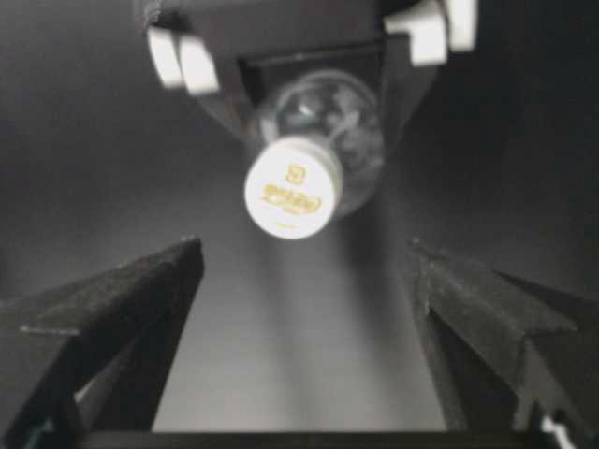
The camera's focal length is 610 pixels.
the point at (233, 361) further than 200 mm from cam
Yes
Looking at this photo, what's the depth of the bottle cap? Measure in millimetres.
208 mm
